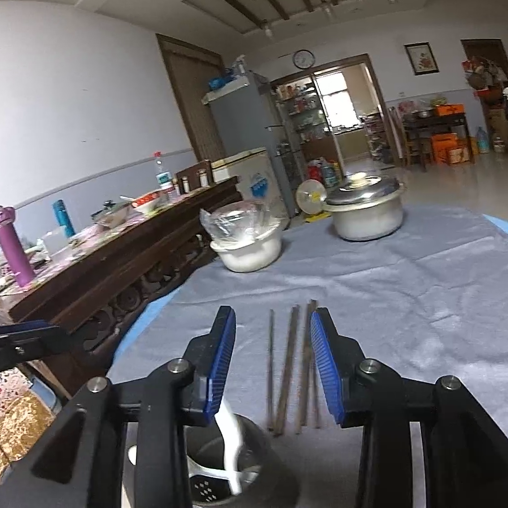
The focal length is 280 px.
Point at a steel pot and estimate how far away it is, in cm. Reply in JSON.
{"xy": [363, 205], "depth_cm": 55.0}
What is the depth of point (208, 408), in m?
0.067
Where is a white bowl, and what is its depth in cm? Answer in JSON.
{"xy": [259, 254], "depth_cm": 63.6}
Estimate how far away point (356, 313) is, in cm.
38.9
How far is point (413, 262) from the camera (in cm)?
45.3
